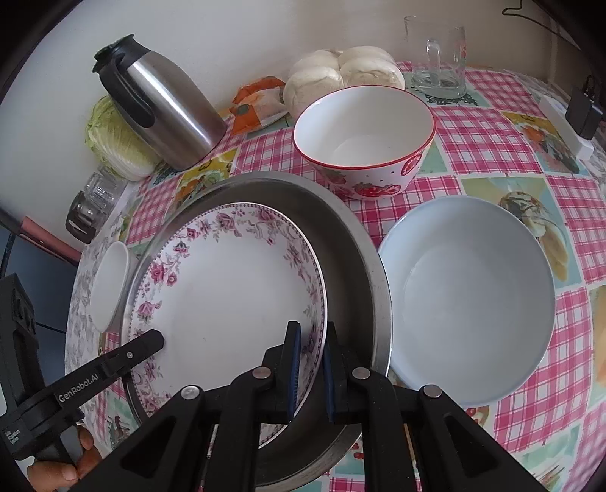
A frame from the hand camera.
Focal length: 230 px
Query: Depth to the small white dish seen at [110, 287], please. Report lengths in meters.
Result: ~0.217 m
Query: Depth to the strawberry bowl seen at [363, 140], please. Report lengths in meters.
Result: ~0.207 m
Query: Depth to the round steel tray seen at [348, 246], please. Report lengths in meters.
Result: ~0.121 m
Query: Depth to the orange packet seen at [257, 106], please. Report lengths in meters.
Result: ~0.261 m
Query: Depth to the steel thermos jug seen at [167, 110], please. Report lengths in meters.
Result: ~0.236 m
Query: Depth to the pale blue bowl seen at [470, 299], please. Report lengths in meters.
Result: ~0.121 m
